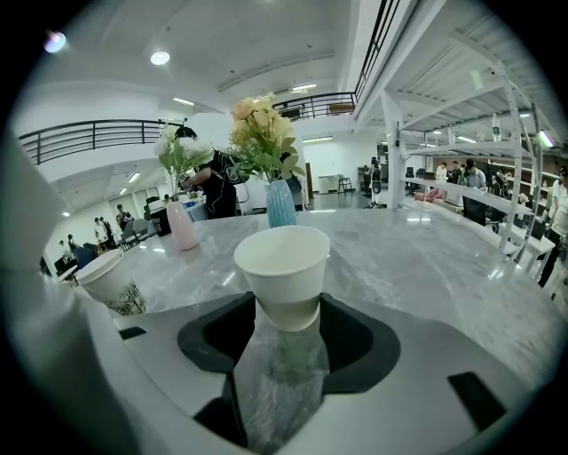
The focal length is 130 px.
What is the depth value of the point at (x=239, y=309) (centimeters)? Approx. 7.1 cm.
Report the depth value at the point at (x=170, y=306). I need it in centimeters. Approx. 13.8 cm.
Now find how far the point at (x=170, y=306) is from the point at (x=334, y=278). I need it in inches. Approx. 9.1 in.
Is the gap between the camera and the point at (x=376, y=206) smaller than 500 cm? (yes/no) Yes.
